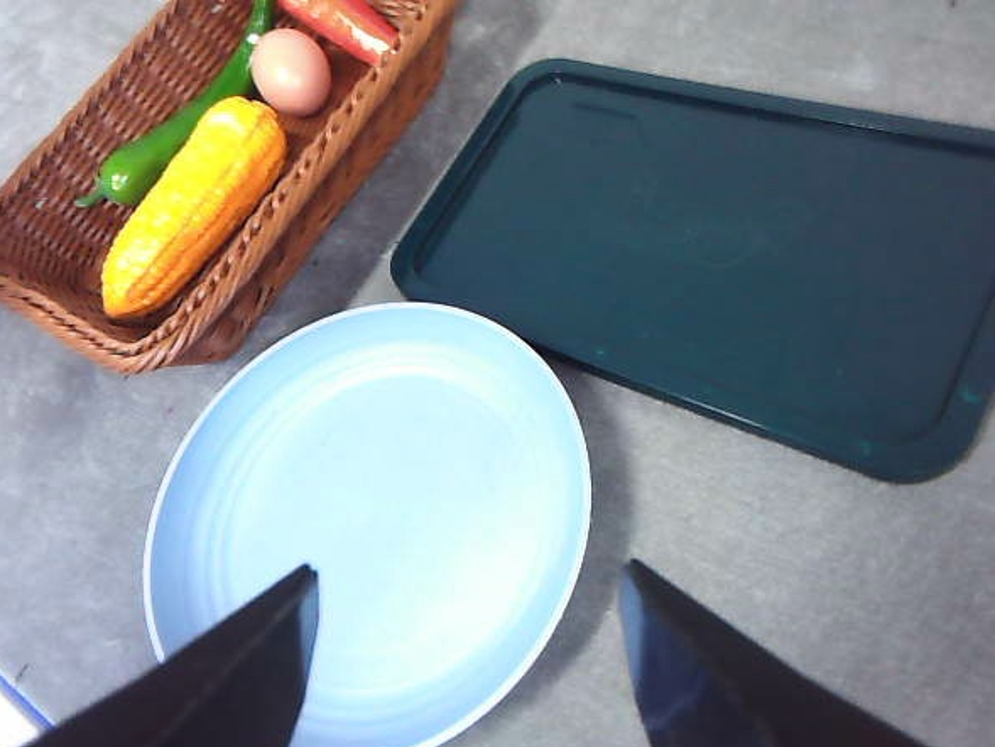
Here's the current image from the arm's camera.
<question>In this image, how far are the gripper's fingertips from the light-blue plate seen at (372,489) in centimetres? Leave out the unit.</question>
<answer>22.6</answer>
<question>right shift needed to reach the corn seen at (193,201)?</question>
<answer>No.</answer>
<question>Forward gap along the approach axis between gripper tips and the basket seen at (41,237) in centimetres? Leave out the unit.</question>
<answer>34.8</answer>
<question>Tell me the sideways offset of the flat dark tray seen at (727,254) relative to the end effector. I need it in centimetres. Leave out the unit. Positive means right.</question>
<answer>11.5</answer>
<question>Left/right offset of the basket seen at (41,237) with respect to the end effector in centimetres? Leave out the unit. Positive means right.</question>
<answer>-24.9</answer>
<question>How far forward is the flat dark tray seen at (727,254), measured from the fingertips along where the gripper points in centimetres? Leave out the unit.</question>
<answer>23.6</answer>
<question>From the camera's perspective on the wrist, up or down to point at the corn seen at (193,201)?</question>
<answer>up</answer>
